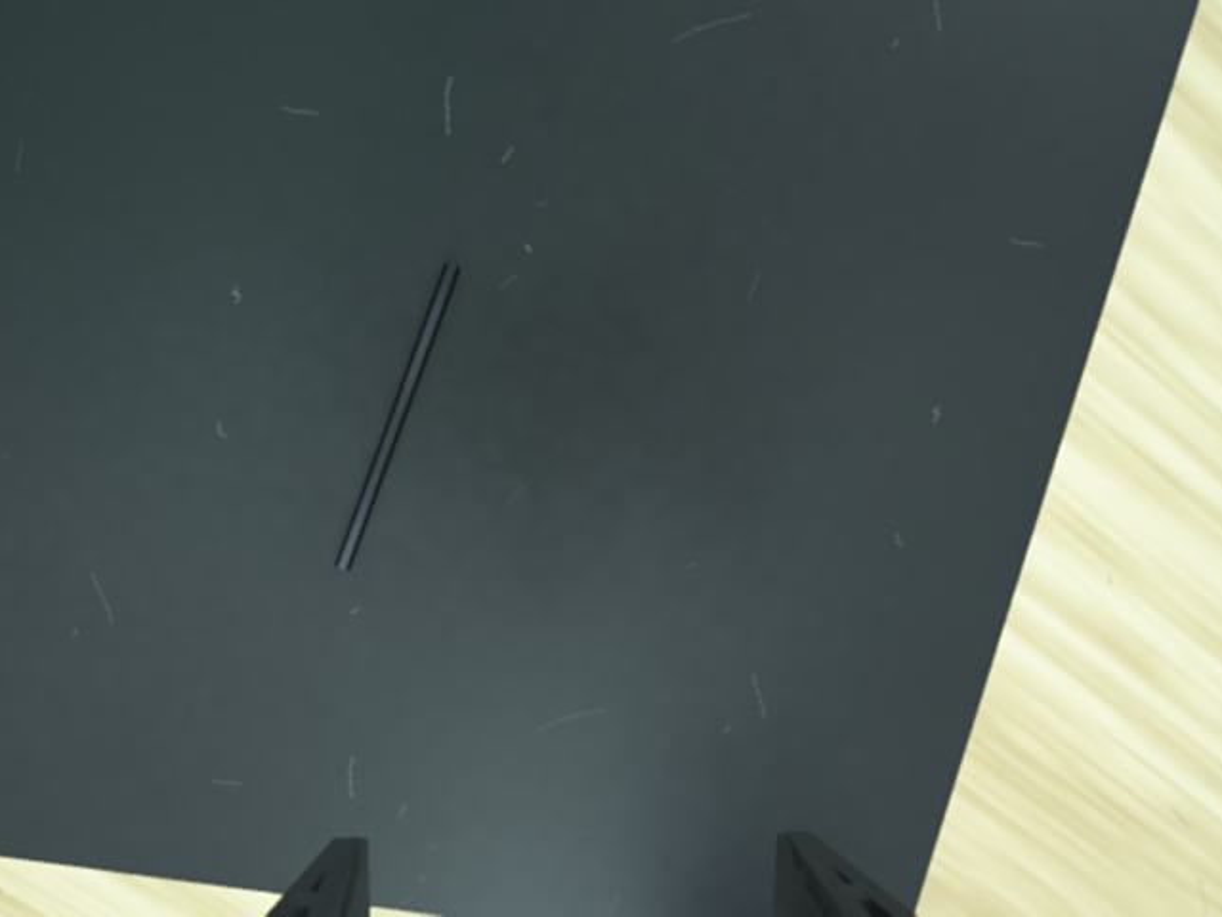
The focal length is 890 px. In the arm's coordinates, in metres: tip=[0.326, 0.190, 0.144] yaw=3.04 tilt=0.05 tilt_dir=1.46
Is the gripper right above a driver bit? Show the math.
Driver bit: at (398, 415)
Where the gripper would land: (547, 657)
Offset right in the image ≈ -0.032 m
Offset up in the image ≈ 0.058 m
Image right, in the arm's axes = (cos(yaw), sin(yaw)) = (cos(3.04), sin(3.04)) = (-0.995, 0.101)
Image up, in the arm's axes = (-sin(yaw), cos(yaw)) = (-0.101, -0.995)
Move = offset right * image right + offset up * image up = -0.032 * (-0.995, 0.101) + 0.058 * (-0.101, -0.995) = (0.026, -0.061) m
Goal = tip + move = (0.326, 0.190) + (0.026, -0.061) = (0.352, 0.129) m
Distance to move = sqrt(0.026^2 + (-0.061)^2) = 0.066 m
Lined up (within 0.02 m)? 0.066 >= 0.02, so no
